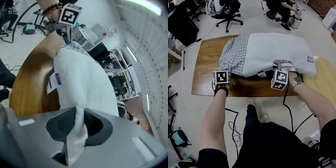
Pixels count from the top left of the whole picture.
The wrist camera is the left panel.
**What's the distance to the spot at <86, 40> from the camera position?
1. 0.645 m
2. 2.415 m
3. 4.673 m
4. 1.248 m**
4

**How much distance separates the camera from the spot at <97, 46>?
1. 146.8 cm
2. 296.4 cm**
1

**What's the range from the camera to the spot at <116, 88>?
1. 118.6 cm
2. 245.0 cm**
2

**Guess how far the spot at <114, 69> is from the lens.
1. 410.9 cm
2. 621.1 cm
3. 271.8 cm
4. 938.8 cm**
3

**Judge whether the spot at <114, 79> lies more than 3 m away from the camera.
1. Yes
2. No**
2

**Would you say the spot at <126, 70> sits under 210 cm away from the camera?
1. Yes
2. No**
2

